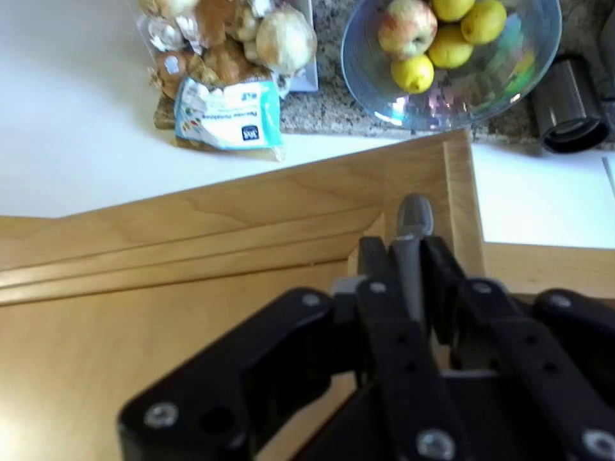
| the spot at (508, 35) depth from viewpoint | 67 centimeters. |
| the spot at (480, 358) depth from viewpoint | 11 centimeters. |
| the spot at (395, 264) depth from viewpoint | 16 centimeters. |
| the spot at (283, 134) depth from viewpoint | 82 centimeters. |
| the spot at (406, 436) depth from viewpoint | 7 centimeters. |
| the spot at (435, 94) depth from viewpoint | 75 centimeters. |
